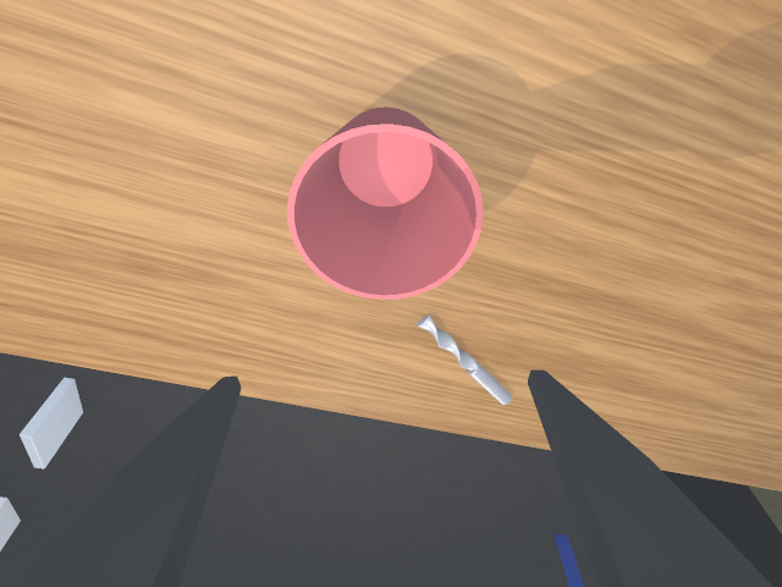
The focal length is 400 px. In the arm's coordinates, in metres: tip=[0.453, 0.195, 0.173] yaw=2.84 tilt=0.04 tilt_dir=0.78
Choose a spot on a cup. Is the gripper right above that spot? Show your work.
Cup: at (385, 207)
Going straight down, the gripper lands at: (385, 177)
Gap right in the picture ≈ -0.001 m
Gap up in the picture ≈ -0.020 m
Picture right, in the arm's axes = (cos(yaw), sin(yaw)) = (cos(2.84), sin(2.84)) = (-0.955, 0.297)
Picture up, in the arm's axes = (-sin(yaw), cos(yaw)) = (-0.297, -0.955)
Move = gap right * picture right + gap up * picture up = -0.001 * (-0.955, 0.297) + (-0.020) * (-0.297, -0.955) = (0.007, 0.019) m
New position = tip + move = (0.453, 0.195) + (0.007, 0.019) = (0.460, 0.214) m
Distance to move = sqrt(0.007^2 + 0.019^2) = 0.02025 m
Lined up (within 0.02 m)? 0.02025 >= 0.02, so no
